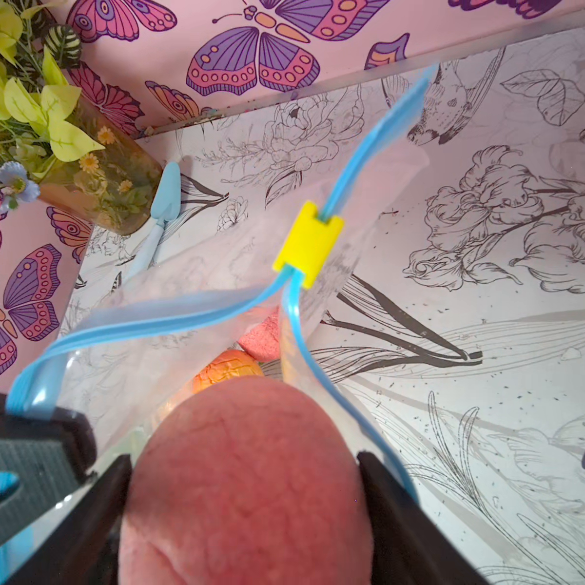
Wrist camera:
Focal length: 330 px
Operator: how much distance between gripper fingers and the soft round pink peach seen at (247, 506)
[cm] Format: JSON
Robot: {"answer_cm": 3.3}
